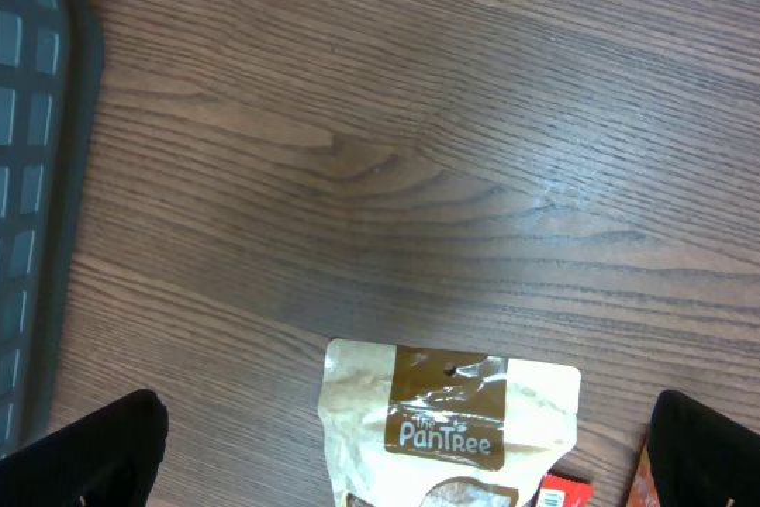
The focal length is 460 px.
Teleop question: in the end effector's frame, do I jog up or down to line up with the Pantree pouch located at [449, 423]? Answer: The gripper should go down.
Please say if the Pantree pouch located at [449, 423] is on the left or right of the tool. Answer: That's right.
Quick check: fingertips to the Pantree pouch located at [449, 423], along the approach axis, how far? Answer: 0.13 m in the pointing direction.
